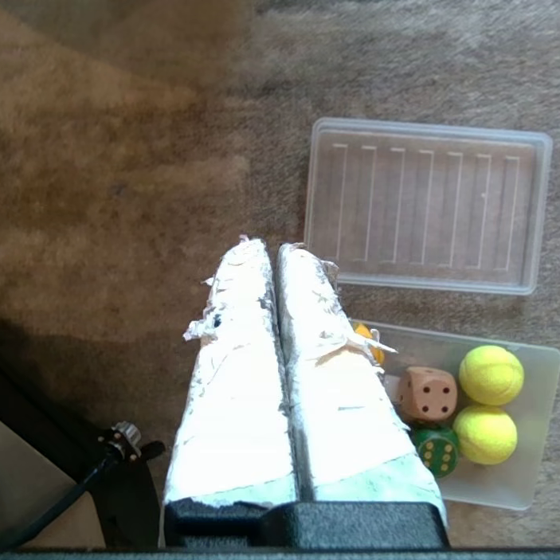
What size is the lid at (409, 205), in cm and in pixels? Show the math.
Actual size: about 27.6 cm
Endpoints: (308, 198), (543, 215)
Size in pixels = sqrt((543 - 308)^2 + (215 - 198)^2) = 236 px
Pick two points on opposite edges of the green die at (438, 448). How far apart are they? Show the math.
Actual size: about 5.4 cm
Endpoints: (429, 428), (450, 472)
Size in pixels = sqrt((450 - 429)^2 + (472 - 428)^2) = 49 px
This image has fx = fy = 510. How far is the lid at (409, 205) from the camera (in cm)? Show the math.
Depth = focal length * actual size / size in pixels = 510 * 27.6 / 236 = 59.6 cm
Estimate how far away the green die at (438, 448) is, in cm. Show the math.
Depth = focal length * actual size / size in pixels = 510 * 5.4 / 49 = 56.2 cm
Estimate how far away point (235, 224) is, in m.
0.60
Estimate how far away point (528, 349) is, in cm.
53.7
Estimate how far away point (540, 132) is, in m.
0.59
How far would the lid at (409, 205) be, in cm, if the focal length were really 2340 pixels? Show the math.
Depth = focal length * actual size / size in pixels = 2340 * 27.6 / 236 = 273.7 cm
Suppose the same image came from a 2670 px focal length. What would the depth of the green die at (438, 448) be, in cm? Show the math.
Depth = focal length * actual size / size in pixels = 2670 * 5.4 / 49 = 294.2 cm
